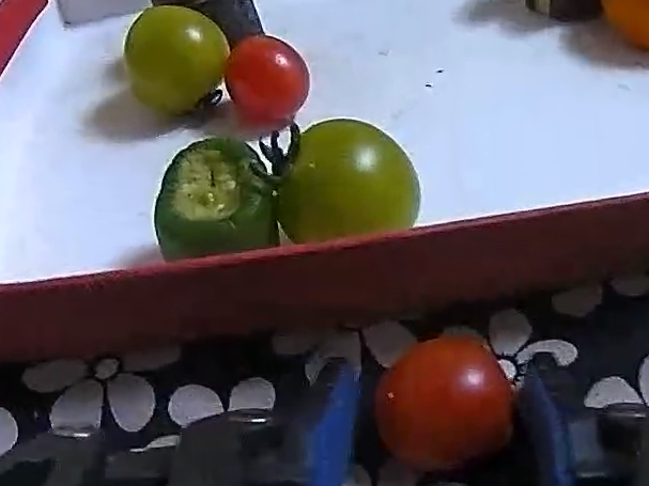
Query: If the red tray located at column 191, row 304 must leave the photo by the nearest side, which way does it travel, left or right?
A. left B. right
Result: A.
Query: Does dragging the red tray located at column 191, row 304 rightward take it away from the middle of the image?
A. no B. yes
Result: A.
